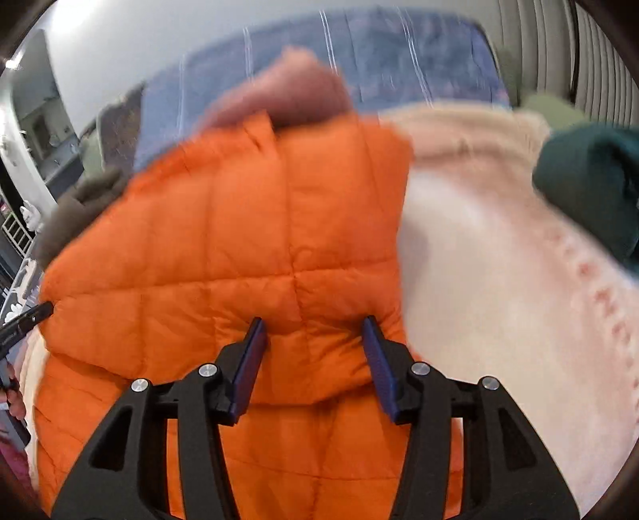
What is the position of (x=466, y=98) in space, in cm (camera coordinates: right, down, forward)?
(51.7, -55.6, 59.5)

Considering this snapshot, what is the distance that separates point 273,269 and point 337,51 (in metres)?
0.914

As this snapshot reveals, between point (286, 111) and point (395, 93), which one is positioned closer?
point (286, 111)

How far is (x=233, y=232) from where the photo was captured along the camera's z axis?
12.9 cm

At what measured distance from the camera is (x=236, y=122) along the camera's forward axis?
249 millimetres

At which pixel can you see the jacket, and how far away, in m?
(240, 240), 0.126 m

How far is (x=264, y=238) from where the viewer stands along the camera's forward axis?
12.4 centimetres

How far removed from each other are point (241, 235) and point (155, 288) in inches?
2.72

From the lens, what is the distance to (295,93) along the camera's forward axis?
229 mm

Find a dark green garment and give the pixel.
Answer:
[590,188]

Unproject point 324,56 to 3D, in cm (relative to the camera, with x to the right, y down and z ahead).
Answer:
(2.6, -72.1, 65.1)

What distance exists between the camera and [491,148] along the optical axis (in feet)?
1.170

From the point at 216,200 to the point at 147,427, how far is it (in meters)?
0.127

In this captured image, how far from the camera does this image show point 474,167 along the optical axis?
1.144ft

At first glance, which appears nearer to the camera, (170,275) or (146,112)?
(170,275)

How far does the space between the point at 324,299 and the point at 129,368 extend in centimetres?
13.7

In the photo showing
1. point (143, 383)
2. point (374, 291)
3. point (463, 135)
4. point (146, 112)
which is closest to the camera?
point (143, 383)

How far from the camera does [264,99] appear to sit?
9.05 inches

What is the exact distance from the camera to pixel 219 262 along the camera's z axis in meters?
0.126
